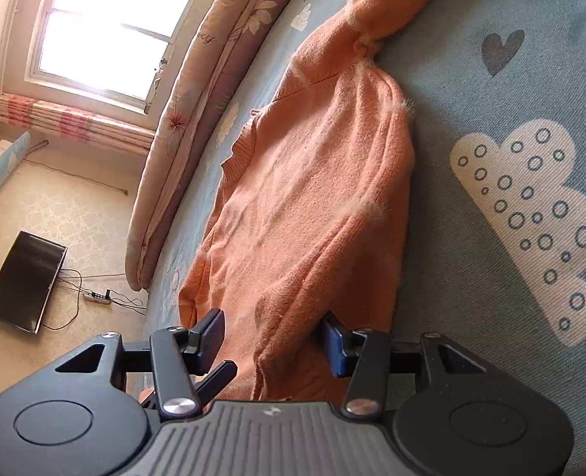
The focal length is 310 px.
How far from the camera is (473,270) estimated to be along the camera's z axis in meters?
0.14

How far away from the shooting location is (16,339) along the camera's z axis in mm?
1310

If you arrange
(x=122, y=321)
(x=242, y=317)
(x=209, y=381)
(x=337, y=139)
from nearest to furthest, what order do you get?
(x=209, y=381) < (x=337, y=139) < (x=242, y=317) < (x=122, y=321)

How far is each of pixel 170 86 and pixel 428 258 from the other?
275.9cm

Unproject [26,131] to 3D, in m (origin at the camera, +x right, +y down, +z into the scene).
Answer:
(-2.448, -1.025, 1.960)

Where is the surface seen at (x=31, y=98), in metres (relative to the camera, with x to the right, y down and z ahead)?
(-2.457, -1.369, 1.935)

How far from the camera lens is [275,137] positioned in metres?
0.42

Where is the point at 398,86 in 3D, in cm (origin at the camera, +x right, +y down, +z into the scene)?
(8.6, -12.1, 21.8)

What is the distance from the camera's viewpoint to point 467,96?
16.4cm

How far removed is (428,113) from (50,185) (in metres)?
3.04

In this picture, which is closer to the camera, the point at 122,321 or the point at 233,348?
the point at 233,348

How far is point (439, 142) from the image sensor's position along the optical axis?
182mm

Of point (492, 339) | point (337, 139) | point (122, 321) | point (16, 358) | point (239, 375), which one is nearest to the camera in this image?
point (492, 339)

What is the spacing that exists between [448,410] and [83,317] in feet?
7.43

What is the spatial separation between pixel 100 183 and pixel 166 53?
4.465 ft

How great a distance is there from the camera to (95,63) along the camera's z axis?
2.07 metres

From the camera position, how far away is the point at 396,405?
5.40 inches

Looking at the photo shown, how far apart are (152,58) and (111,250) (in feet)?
5.58

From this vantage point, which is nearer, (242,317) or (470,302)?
(470,302)

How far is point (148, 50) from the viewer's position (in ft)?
6.95

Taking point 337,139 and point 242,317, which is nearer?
point 337,139

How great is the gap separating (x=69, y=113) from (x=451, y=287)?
3080mm

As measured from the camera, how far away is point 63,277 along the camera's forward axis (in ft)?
5.84
